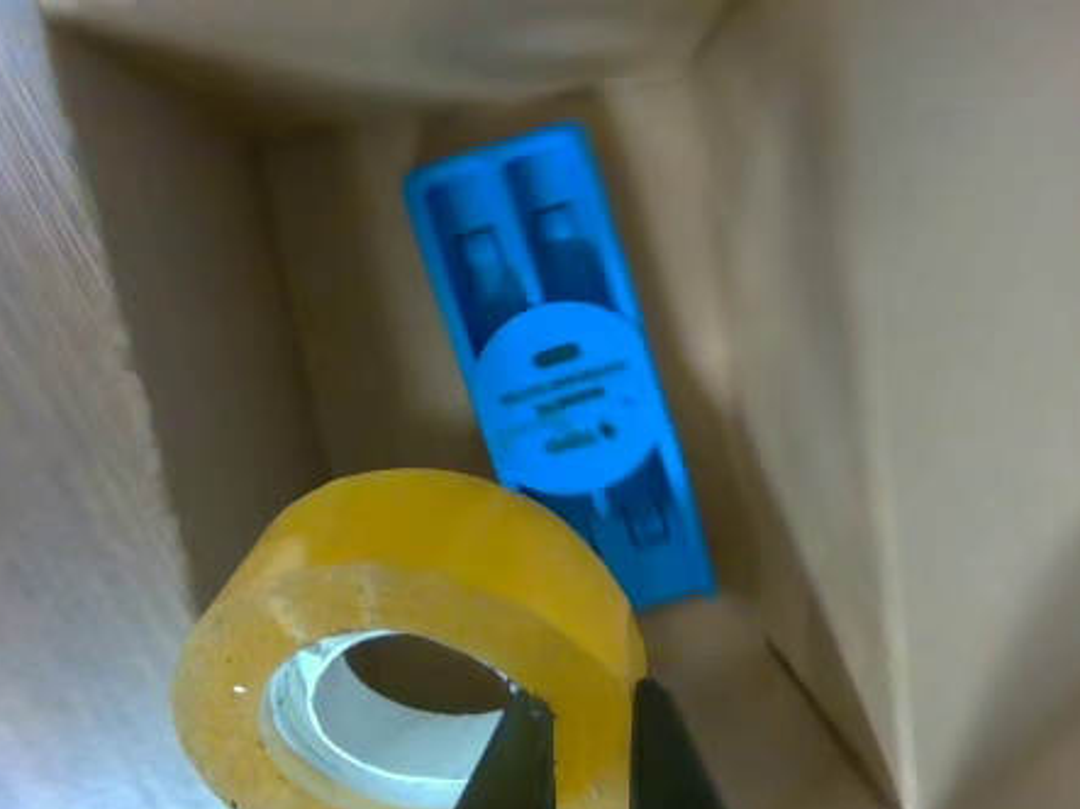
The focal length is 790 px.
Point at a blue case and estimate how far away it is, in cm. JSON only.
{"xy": [510, 210], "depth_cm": 22.3}
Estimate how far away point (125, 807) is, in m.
0.26
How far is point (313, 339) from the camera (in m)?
0.24
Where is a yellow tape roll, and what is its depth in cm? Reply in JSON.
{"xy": [418, 551], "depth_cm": 8.7}
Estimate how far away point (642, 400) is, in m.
0.22
